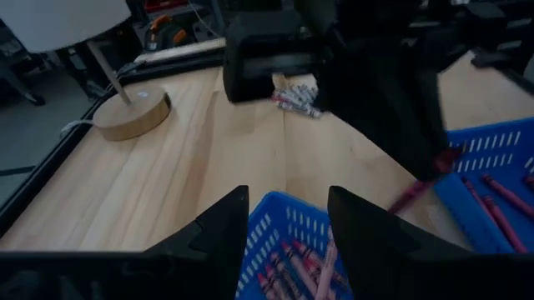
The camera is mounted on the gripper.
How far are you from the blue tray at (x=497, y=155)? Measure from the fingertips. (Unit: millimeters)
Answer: 279 mm
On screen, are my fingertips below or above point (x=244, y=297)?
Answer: above
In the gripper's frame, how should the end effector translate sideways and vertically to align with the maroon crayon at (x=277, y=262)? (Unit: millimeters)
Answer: 2 mm left, 126 mm down
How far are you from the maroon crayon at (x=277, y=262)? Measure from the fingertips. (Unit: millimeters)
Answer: 163 mm
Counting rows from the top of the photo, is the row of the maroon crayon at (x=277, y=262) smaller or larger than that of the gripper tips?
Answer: larger
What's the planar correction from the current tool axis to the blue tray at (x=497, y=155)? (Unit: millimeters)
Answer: 224 mm right, 41 mm down
